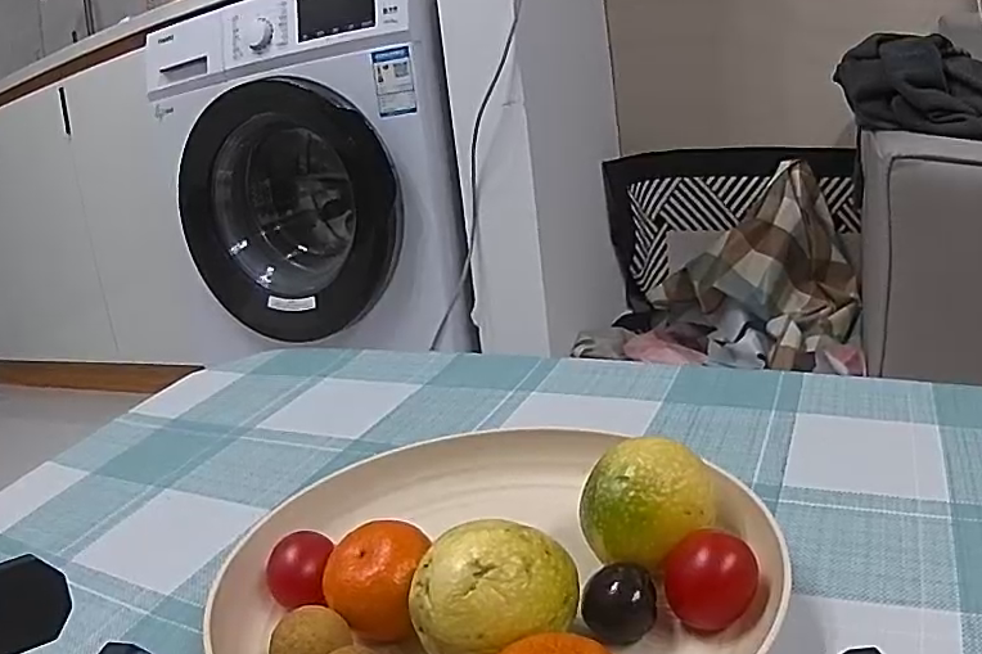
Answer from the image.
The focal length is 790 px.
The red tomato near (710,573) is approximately 1.2 inches in width.
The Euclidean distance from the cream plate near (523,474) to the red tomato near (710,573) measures 4.8 inches.
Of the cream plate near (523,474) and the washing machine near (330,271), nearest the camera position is the cream plate.
